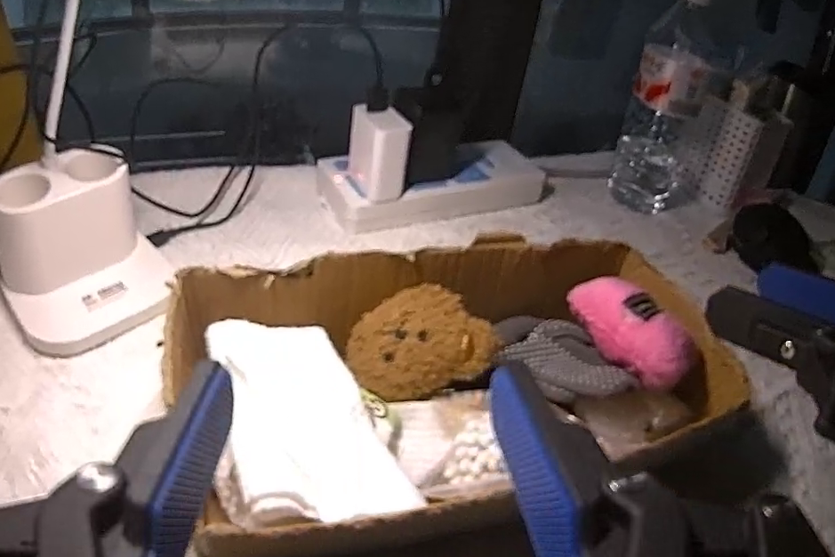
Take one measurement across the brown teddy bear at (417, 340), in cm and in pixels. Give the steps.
Actual span: about 5.3 cm
Edge pixels: (399, 290), (438, 394)
Apparent span = sqrt((438 - 399)^2 + (394 - 290)^2) = 111 px
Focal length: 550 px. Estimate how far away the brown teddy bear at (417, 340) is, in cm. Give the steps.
Depth = focal length * actual span / apparent span = 550 * 5.3 / 111 = 26.3 cm
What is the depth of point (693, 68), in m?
0.384
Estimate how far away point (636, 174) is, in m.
0.459
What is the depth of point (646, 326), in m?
0.231
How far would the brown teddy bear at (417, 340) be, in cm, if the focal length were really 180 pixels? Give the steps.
Depth = focal length * actual span / apparent span = 180 * 5.3 / 111 = 8.6 cm
